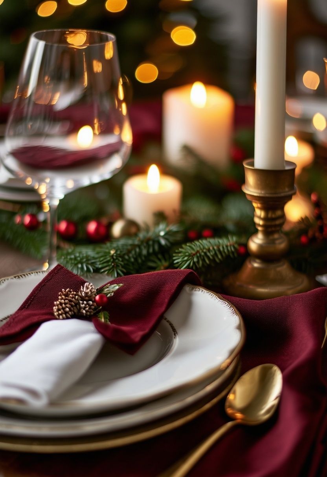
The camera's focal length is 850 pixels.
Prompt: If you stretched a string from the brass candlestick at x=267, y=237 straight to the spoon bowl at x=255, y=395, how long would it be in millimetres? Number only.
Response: 175

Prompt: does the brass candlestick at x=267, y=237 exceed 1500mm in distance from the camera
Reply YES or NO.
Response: NO

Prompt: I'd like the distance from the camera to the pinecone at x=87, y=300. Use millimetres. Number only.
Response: 600

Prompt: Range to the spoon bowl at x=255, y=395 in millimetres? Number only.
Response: 556

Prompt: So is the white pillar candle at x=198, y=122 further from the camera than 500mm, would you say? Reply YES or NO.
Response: YES

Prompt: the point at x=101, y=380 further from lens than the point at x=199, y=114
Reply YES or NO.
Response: NO

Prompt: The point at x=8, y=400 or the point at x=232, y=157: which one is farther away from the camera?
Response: point at x=232, y=157

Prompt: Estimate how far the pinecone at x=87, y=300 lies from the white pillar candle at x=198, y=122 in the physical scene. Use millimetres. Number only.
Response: 440

